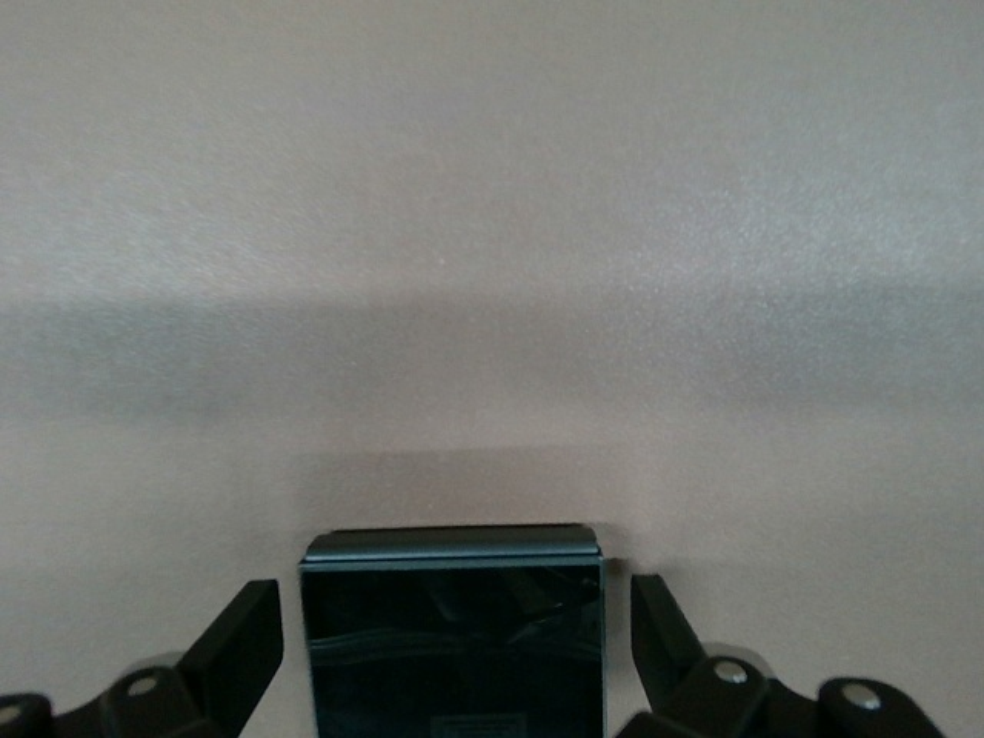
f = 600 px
Could you estimate how far the black phone at (454, 652) is from the fingertips of the gripper (inches)? Round it.
1 in.
